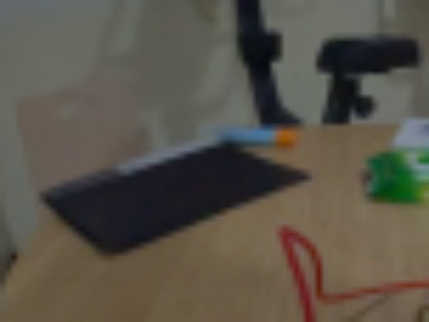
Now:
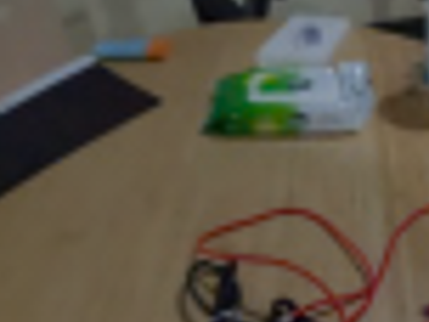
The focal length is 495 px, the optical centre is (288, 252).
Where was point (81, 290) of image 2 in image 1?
[298, 317]
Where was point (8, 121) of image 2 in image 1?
[136, 181]
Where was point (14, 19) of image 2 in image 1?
[93, 116]
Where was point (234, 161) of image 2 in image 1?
[410, 220]
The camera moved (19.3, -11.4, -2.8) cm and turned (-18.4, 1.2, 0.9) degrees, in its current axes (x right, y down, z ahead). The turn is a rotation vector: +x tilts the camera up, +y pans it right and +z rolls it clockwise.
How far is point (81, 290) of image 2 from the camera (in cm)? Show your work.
Match in image 1: (298, 317)
Lens distortion: too large to triangulate
Depth ≈ 43.5 cm
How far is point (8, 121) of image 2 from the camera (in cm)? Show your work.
Match in image 1: (136, 181)
Lens distortion: too large to triangulate
Depth ≈ 64.1 cm
